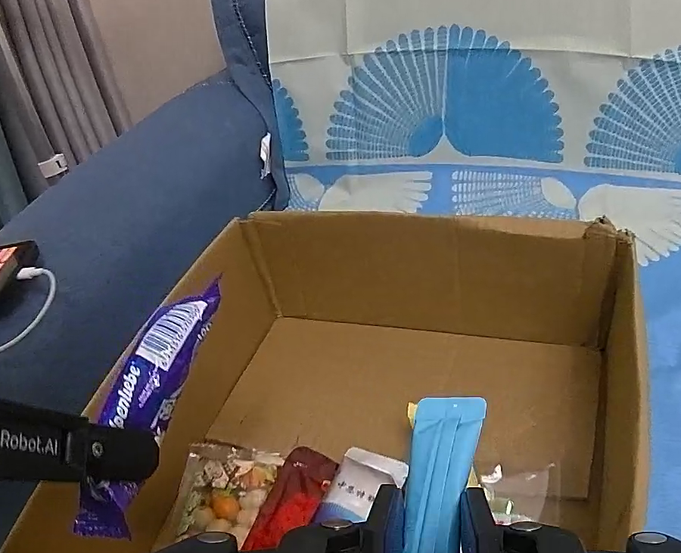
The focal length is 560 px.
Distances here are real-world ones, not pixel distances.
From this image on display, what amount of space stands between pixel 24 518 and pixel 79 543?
4.4 cm

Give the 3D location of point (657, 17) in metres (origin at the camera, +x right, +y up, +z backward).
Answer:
(0.308, 0.284, -0.475)

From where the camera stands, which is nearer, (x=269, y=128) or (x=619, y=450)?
(x=619, y=450)

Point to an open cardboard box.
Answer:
[620, 344]

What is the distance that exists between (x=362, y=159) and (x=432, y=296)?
31.4 cm

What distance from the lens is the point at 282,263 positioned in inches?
17.42

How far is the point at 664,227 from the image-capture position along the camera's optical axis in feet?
1.652

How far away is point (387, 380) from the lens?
1.305ft

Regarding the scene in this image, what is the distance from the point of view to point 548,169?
0.597 meters

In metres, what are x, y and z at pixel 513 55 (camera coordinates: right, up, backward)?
(0.175, 0.244, -0.557)

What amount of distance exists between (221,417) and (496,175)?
0.407 metres

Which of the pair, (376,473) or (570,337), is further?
(570,337)

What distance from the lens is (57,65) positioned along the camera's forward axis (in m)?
0.883

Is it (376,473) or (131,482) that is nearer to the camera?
(131,482)

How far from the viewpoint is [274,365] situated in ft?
1.417

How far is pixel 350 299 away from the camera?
17.30 inches

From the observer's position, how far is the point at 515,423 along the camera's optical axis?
1.120 feet

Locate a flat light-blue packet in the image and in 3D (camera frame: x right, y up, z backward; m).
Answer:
(438, 465), at (0.024, -0.046, -0.132)

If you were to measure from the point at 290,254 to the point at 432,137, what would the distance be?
0.284 metres
